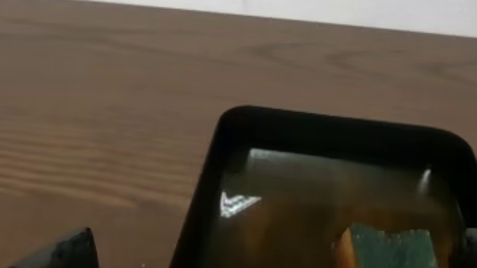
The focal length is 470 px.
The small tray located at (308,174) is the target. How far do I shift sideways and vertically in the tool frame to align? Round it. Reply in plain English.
Shift 2 cm right and 14 cm down.

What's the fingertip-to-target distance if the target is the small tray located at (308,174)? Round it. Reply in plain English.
Around 26 cm, I'd say.

